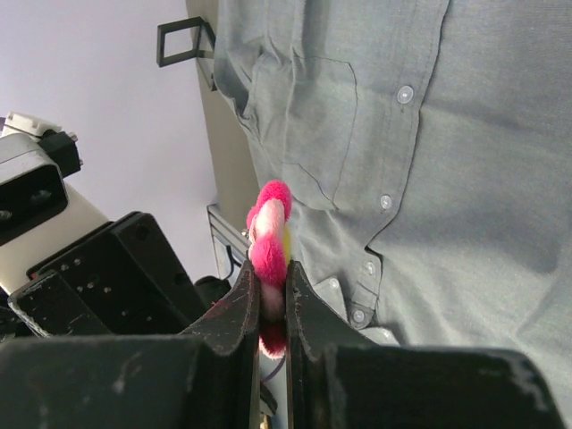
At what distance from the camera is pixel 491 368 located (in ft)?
0.105

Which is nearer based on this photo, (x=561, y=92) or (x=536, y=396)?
(x=536, y=396)

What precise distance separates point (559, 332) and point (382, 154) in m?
0.161

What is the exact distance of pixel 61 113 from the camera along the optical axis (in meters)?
0.572

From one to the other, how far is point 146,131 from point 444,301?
58.5cm

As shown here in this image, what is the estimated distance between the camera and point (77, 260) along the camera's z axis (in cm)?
17.6

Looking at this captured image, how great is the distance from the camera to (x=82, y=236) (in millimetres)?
187

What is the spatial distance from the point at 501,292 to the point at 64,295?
0.234 meters

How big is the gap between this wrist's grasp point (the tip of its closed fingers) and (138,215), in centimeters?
9.1

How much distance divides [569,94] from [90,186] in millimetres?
676

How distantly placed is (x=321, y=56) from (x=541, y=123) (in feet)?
0.627

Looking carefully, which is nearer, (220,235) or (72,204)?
(72,204)

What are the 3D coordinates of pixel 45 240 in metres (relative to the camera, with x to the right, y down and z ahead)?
(-0.124, 0.012, 0.178)

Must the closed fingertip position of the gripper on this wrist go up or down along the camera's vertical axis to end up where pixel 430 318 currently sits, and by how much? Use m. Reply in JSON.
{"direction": "down", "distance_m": 0.063}

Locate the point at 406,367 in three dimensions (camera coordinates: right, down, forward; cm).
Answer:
(1.1, 1.4, 3.2)

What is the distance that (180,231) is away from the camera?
0.747 m

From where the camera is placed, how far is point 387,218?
0.949 feet

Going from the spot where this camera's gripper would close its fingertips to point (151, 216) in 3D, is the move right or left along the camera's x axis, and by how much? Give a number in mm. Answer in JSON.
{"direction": "left", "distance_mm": 70}

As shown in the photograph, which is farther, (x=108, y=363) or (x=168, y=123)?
(x=168, y=123)

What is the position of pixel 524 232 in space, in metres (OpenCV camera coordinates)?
(0.130, 0.008, 0.189)

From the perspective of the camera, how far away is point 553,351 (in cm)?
20.2

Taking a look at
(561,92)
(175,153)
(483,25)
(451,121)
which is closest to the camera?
(561,92)

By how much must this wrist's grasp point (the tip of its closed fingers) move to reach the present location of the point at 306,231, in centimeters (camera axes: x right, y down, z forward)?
(2.6, -0.5, 23.6)

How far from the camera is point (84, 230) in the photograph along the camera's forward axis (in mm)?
188

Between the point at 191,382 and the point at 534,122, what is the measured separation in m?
0.213

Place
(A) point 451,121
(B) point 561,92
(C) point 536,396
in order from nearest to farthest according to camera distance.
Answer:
(C) point 536,396
(B) point 561,92
(A) point 451,121

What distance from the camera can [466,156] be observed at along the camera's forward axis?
0.716 ft
